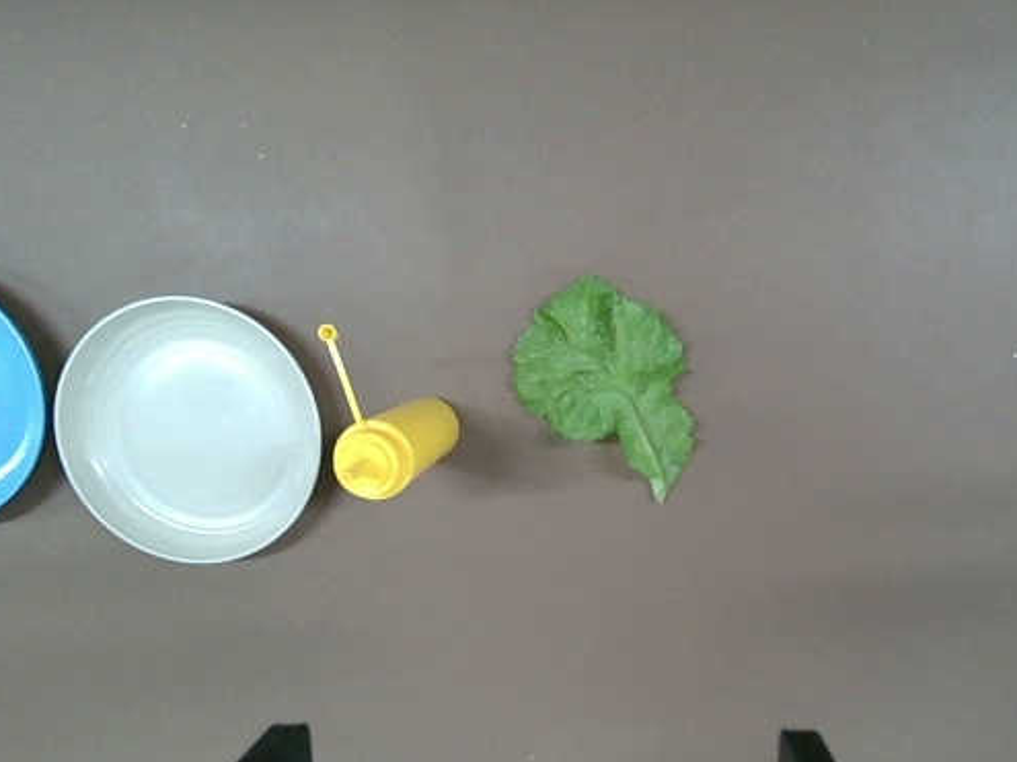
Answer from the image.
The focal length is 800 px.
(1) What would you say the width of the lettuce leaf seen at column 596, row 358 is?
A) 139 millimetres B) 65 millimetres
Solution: A
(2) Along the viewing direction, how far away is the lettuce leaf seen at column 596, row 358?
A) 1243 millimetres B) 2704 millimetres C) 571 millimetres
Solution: C
